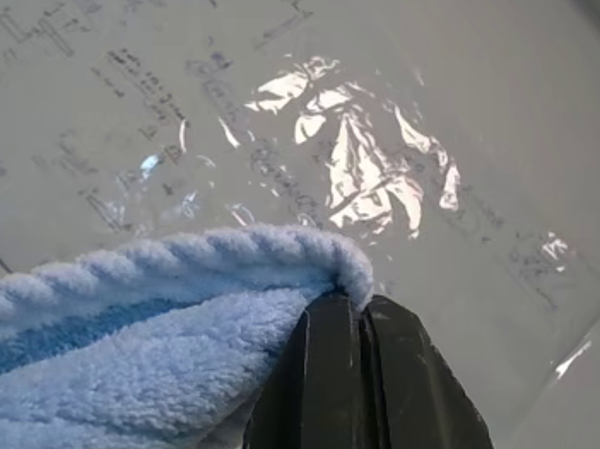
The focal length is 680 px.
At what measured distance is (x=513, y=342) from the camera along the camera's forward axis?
0.863 metres

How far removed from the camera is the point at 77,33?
2.846 feet

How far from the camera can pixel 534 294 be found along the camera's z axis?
882 millimetres

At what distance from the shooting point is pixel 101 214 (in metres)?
0.824

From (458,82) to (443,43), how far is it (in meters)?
0.060

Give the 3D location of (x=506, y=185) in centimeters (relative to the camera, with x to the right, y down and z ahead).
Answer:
(27.6, -5.2, 91.0)

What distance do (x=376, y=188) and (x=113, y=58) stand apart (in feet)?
1.244

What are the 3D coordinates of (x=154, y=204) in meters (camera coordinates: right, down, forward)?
(-0.181, -0.025, 0.837)

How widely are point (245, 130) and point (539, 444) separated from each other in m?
0.544

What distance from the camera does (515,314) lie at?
87.2 cm

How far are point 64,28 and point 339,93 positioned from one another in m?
0.366

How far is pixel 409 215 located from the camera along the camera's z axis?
883 millimetres

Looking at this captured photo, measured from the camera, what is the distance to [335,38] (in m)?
0.922

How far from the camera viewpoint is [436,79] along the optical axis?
3.051 feet

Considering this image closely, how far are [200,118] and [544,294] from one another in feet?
1.646

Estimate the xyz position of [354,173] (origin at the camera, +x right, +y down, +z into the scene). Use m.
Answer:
(0.071, -0.066, 0.886)

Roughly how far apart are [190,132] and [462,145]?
14.21 inches

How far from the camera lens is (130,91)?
863 millimetres
